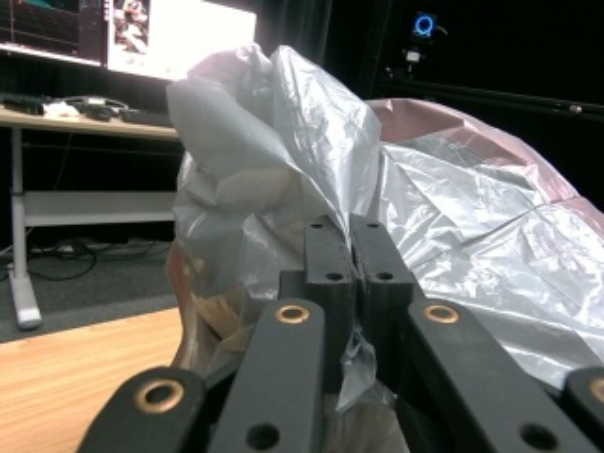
Find a grey bag and give the pixel.
x=297, y=161

Can you tell how far point x=210, y=114 is from the camera in mm?
146

